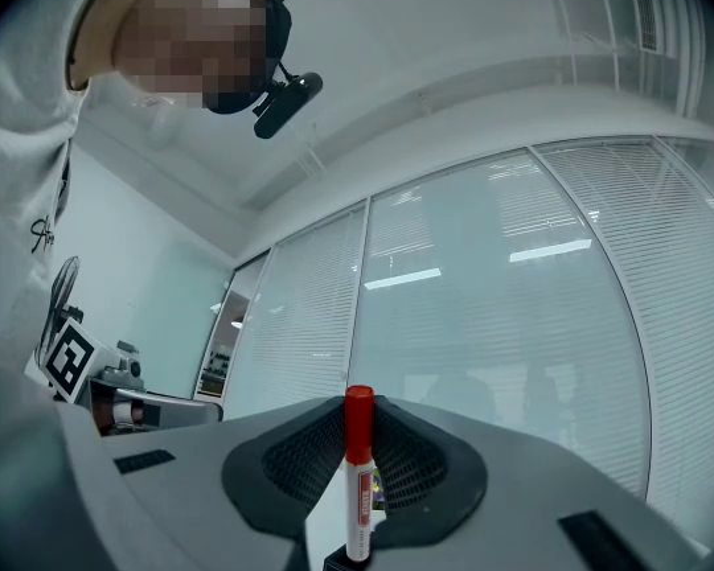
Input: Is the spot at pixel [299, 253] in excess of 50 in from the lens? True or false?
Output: true
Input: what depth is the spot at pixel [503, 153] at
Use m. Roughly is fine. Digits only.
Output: 0.91
